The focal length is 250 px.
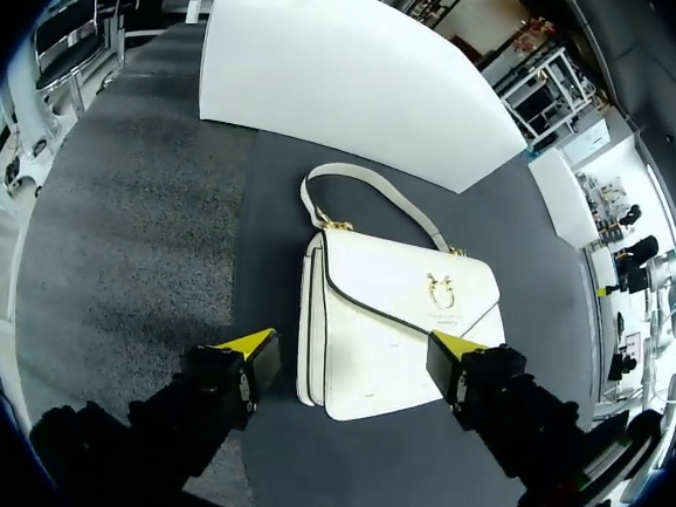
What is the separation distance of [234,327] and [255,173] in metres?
0.147

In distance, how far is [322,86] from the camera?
0.184 m

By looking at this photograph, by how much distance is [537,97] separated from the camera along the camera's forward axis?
2.062m

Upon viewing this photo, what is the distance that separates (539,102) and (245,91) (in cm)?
404.7

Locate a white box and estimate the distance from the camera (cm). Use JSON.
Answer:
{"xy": [353, 74], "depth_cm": 17.3}

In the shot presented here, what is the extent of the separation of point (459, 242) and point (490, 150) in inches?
5.43

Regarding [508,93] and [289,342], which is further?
[508,93]

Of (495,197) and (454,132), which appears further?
(495,197)

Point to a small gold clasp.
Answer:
(441, 288)

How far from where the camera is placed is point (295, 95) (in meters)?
0.193

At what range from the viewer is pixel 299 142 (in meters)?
0.264

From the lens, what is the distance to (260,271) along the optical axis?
203 millimetres

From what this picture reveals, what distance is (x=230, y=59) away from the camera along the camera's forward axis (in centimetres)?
14.6

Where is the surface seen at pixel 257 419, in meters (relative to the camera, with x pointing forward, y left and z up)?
(0.157, 0.066, -0.132)

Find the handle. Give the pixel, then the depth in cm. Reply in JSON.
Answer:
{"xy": [379, 183], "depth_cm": 28.1}

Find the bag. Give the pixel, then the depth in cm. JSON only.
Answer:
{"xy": [387, 321], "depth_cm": 14.7}

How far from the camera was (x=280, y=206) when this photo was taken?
0.231 meters

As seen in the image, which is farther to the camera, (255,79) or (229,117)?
(229,117)

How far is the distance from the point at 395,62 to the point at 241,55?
132 mm

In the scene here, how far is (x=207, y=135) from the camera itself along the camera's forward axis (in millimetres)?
221

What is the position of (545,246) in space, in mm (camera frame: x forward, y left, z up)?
(504, -568, 16)
